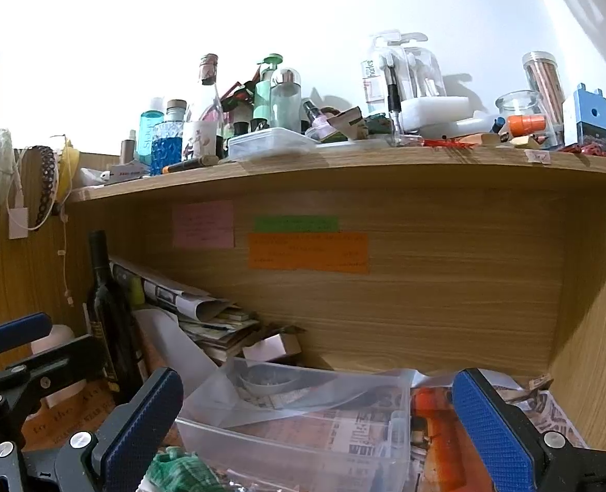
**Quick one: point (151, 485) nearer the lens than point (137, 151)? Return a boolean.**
true

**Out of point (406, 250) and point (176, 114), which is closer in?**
point (176, 114)

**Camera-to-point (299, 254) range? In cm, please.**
approx. 52.4 centimeters

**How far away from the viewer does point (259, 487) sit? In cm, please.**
approx. 24.7 centimeters

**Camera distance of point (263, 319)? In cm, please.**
approx. 55.8 centimeters

